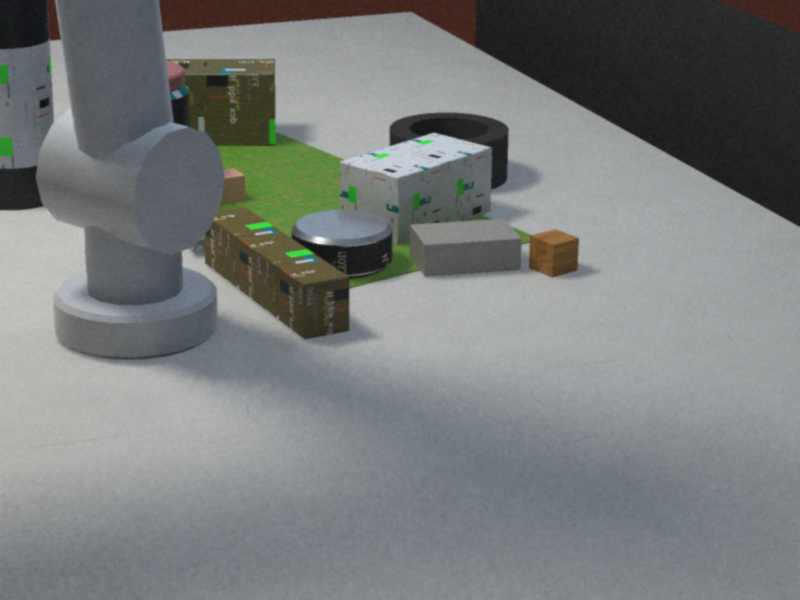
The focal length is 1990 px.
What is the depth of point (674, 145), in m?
2.19
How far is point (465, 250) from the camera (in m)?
1.66
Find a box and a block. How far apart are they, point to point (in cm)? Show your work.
Box: pixel (419, 182), depth ≈ 173.1 cm
Block: pixel (465, 247), depth ≈ 165.6 cm
Offset across the image ≈ 6.9 cm
Depth offset = 173.1 - 165.6 = 7.5 cm
Distance = √(offset across the image² + depth offset²) = √(6.9² + 7.5²) = 10.2 cm
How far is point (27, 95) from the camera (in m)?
1.78
